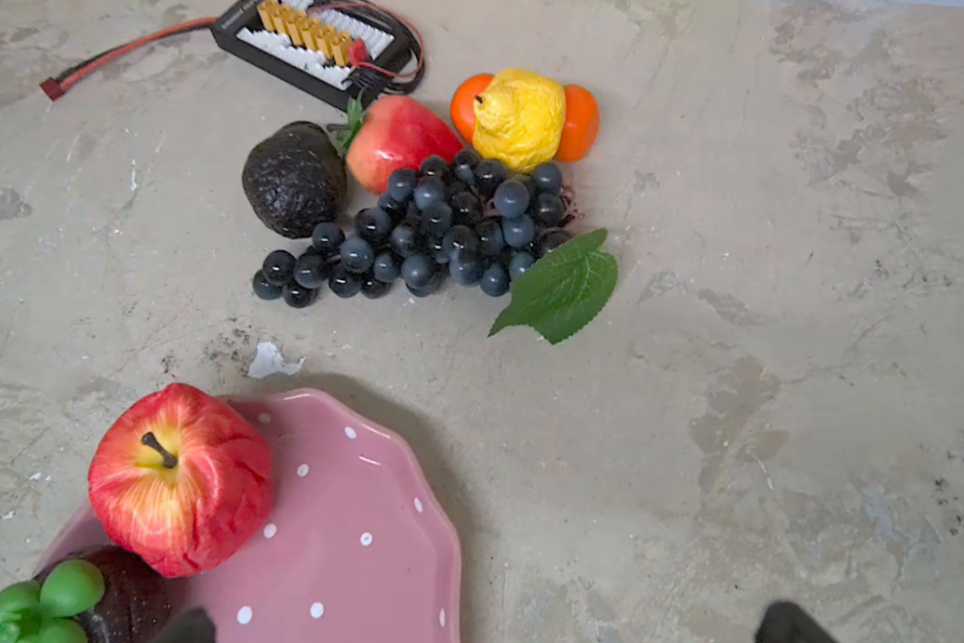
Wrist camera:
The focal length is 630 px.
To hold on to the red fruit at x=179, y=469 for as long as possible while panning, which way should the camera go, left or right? left
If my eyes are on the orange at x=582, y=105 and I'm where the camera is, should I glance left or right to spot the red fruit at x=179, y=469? left
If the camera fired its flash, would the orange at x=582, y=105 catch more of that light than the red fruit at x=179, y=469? no
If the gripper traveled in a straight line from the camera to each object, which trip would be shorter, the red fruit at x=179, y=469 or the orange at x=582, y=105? the red fruit
